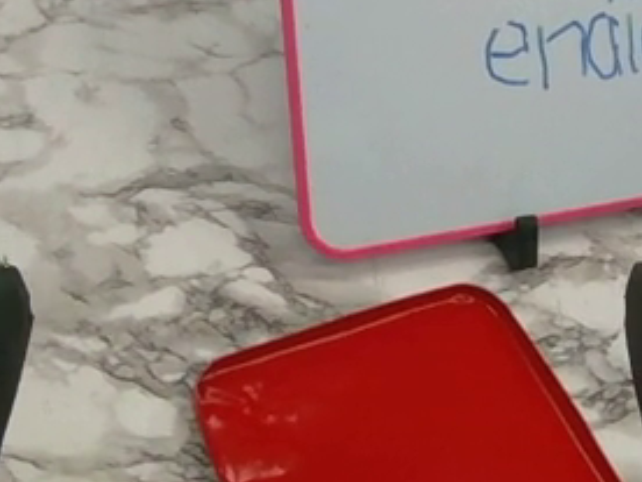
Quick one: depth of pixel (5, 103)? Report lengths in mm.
around 606 mm
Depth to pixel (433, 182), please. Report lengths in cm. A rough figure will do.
around 56 cm
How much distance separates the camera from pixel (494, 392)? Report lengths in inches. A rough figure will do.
around 21 in
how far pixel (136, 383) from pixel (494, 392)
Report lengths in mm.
around 185 mm
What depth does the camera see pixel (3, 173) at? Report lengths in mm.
around 575 mm
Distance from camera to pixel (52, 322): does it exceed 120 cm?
nope
